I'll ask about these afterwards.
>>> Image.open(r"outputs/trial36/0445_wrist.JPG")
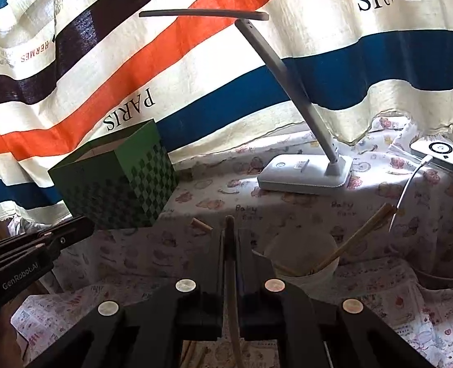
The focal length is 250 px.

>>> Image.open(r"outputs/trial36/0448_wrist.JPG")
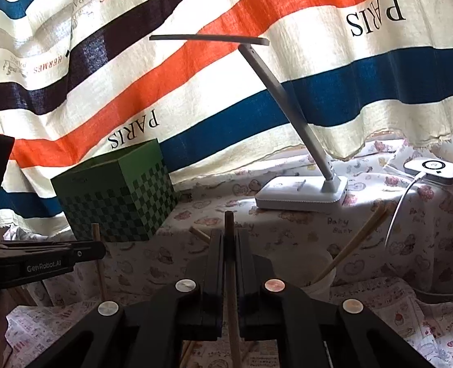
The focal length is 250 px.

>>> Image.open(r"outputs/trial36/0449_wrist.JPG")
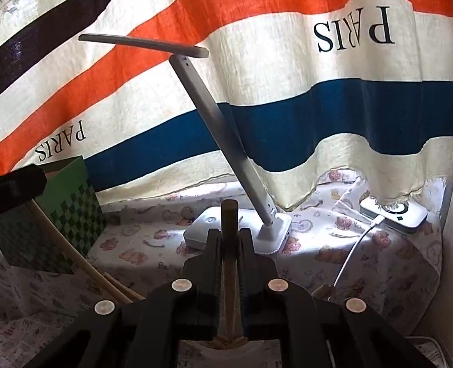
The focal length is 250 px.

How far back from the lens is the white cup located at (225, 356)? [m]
0.223 m
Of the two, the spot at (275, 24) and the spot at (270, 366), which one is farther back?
The spot at (270, 366)
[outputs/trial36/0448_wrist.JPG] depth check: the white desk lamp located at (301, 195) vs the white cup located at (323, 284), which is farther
The white desk lamp
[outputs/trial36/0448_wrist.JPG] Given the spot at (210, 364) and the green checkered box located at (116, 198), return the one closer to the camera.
The spot at (210, 364)
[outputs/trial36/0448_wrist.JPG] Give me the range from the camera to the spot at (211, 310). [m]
0.072 m
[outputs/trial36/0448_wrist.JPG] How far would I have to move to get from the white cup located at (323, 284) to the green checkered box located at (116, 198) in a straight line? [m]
0.303 m
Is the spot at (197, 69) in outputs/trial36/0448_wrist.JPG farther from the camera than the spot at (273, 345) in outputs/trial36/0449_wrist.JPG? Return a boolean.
True
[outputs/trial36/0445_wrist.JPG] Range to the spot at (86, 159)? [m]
0.326 m
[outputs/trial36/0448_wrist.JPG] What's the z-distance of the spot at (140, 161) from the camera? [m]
0.380 m
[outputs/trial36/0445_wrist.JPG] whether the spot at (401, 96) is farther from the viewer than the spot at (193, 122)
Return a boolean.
False
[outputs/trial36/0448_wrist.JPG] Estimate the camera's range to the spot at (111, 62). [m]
0.372 m
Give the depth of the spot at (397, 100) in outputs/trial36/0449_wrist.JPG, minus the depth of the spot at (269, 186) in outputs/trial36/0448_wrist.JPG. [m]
-0.224 m
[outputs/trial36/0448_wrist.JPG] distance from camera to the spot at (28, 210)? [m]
0.450 m
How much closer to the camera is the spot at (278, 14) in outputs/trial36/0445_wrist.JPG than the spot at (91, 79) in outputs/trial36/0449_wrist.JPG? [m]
0.105 m
